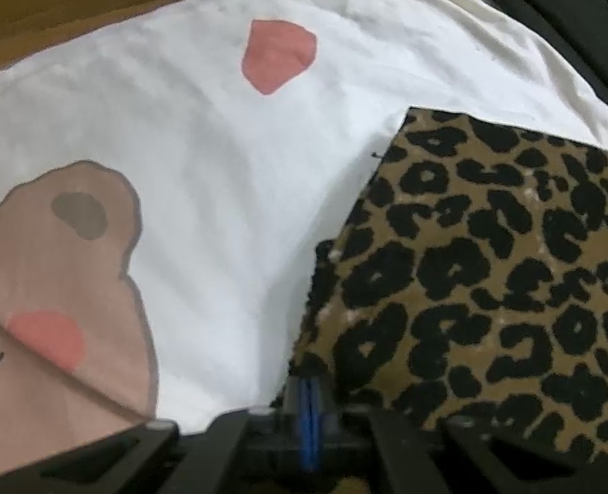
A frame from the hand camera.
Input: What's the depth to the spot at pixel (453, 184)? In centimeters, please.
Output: 20.8 cm
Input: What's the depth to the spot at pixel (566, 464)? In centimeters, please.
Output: 7.0 cm
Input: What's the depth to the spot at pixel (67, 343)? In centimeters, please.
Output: 17.7 cm
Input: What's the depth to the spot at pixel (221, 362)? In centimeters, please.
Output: 18.1 cm
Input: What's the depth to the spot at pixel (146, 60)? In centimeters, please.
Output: 28.4 cm
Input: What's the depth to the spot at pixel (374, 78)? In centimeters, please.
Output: 28.8 cm
